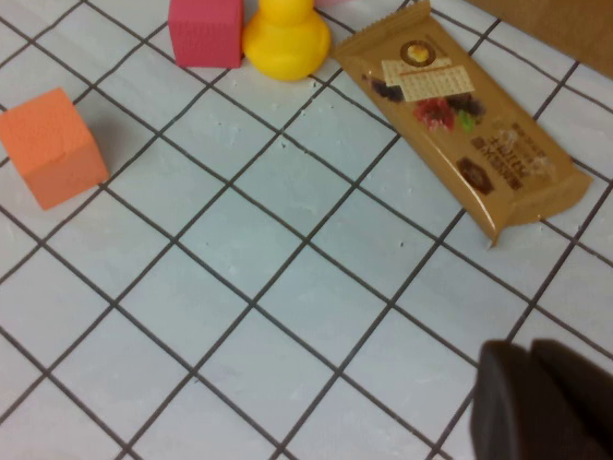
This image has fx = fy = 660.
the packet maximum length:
5.3 inches
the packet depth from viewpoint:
12.2 inches
